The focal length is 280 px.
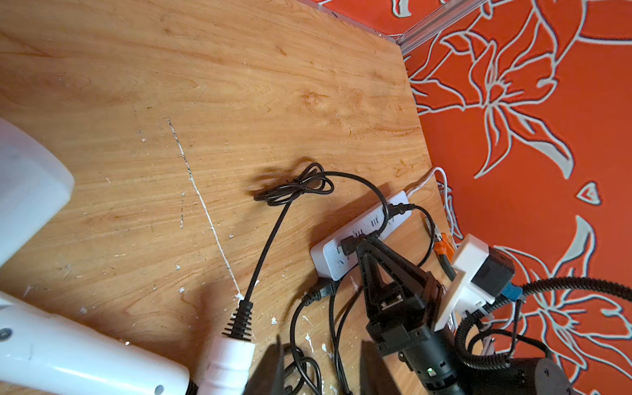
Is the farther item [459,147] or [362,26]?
[459,147]

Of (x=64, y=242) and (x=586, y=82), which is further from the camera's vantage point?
(x=586, y=82)

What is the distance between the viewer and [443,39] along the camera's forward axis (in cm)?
67.1

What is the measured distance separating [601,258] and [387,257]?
20.91 inches

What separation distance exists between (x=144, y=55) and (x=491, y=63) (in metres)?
0.672

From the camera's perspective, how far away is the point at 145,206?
0.234 metres

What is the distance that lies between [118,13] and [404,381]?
0.545 meters

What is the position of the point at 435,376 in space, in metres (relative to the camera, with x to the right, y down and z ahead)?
(0.123, 0.172, 0.281)

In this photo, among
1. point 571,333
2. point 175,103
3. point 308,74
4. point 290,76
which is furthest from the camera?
point 571,333

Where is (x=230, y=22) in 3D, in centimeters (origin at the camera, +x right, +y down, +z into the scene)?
(-10.2, -19.6, 33.4)

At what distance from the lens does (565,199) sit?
1.841 feet

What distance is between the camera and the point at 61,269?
190 millimetres

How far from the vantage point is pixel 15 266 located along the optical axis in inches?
6.96

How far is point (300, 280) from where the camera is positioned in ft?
1.068

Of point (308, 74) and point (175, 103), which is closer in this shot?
point (175, 103)

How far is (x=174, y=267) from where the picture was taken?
0.238 m

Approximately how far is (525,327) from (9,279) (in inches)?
34.07

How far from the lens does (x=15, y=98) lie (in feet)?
0.634

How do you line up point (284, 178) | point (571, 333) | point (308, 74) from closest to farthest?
1. point (284, 178)
2. point (308, 74)
3. point (571, 333)

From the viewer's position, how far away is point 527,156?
59.3 cm

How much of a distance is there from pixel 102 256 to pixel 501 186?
0.731 meters

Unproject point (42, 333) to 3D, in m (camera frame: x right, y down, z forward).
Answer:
(-0.148, 0.069, 0.151)

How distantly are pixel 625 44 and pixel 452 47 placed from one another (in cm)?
29.5
